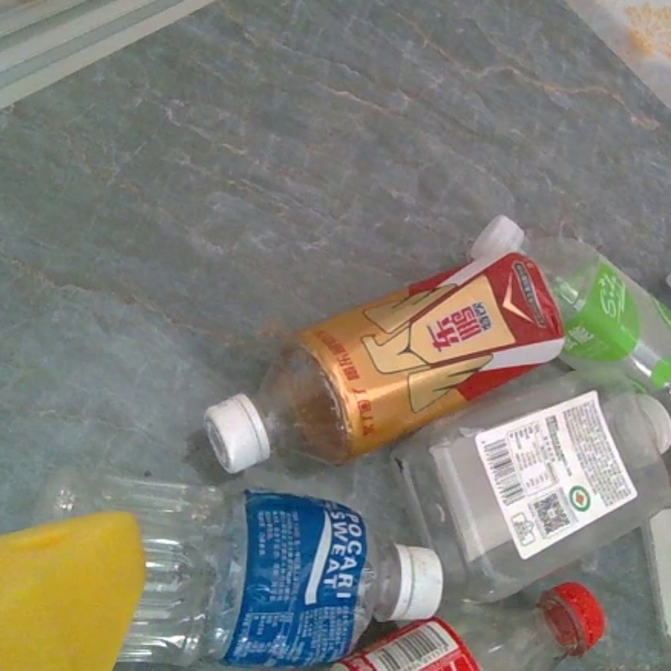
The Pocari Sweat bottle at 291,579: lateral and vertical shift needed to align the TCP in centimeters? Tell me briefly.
Shift 5 centimeters left and 11 centimeters down.
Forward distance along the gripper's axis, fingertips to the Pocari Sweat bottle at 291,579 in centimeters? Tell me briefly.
8 centimeters or so.
